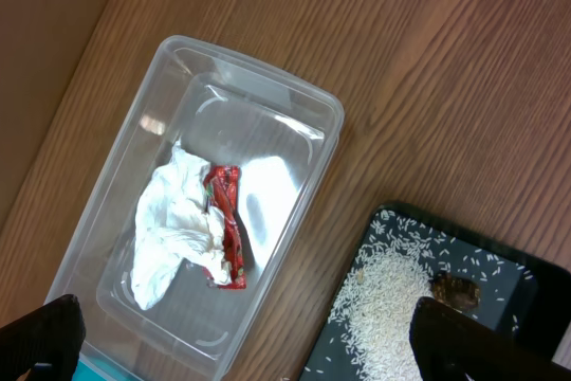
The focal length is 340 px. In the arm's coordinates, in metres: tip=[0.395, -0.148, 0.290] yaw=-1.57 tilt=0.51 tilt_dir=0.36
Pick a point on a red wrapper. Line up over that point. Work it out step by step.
Red wrapper: at (221, 181)
Spot straight below the gripper: (297, 232)
Gap right in the picture ≈ -0.085 m
Gap up in the picture ≈ 0.057 m
Picture right, in the arm's axes = (cos(yaw), sin(yaw)) = (cos(-1.57), sin(-1.57)) = (0.001, -1.000)
Picture up, in the arm's axes = (-sin(yaw), cos(yaw)) = (1.000, 0.001)
Move = gap right * picture right + gap up * picture up = -0.085 * (0.001, -1.000) + 0.057 * (1.000, 0.001) = (0.057, 0.085) m
New position = tip + move = (0.395, -0.148) + (0.057, 0.085) = (0.452, -0.063) m
Distance to move = sqrt(0.057^2 + 0.085^2) = 0.102 m
Lined up before the move (within 0.02 m)? 0.102 >= 0.02, so no
